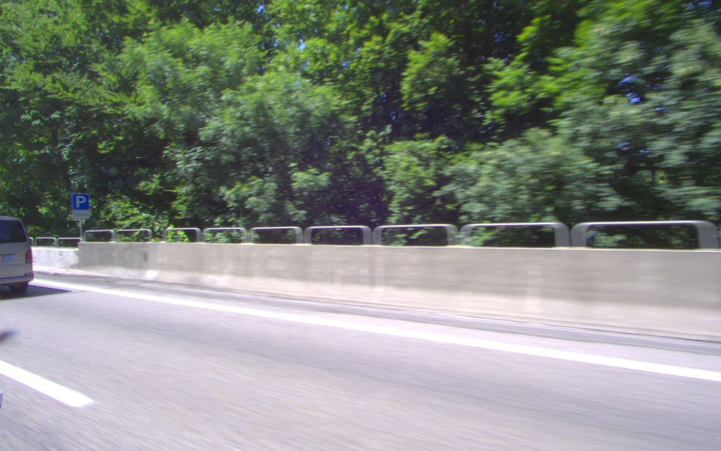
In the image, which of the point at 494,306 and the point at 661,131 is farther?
the point at 661,131

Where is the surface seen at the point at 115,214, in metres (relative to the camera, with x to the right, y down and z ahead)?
(-13.49, -0.57, 22.75)

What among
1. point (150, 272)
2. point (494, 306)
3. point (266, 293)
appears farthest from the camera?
point (150, 272)

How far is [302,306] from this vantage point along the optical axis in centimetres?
850

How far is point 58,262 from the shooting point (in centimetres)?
1621

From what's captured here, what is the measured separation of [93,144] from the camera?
2565cm

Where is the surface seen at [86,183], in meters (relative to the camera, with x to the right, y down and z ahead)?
(-16.06, -2.40, 24.32)

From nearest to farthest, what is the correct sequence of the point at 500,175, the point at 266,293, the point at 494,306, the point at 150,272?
the point at 494,306 < the point at 266,293 < the point at 500,175 < the point at 150,272

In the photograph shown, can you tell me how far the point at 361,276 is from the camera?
8642 millimetres

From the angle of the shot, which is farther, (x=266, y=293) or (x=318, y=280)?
(x=266, y=293)

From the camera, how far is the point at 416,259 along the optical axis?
26.2 ft

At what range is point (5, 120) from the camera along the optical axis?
23614 millimetres

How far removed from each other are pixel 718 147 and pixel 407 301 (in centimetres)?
762

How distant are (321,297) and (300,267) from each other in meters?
0.97

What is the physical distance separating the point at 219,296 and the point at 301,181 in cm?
647

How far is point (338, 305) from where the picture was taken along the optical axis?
847cm

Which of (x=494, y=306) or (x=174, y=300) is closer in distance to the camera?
(x=494, y=306)

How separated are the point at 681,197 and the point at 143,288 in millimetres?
14407

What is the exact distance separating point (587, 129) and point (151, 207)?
65.6 feet

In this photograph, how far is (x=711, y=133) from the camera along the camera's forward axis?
9550 mm

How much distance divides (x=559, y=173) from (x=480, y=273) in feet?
18.4

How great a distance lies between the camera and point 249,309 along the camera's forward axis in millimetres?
8223

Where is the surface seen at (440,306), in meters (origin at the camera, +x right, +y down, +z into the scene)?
(1.48, 1.43, 7.51)
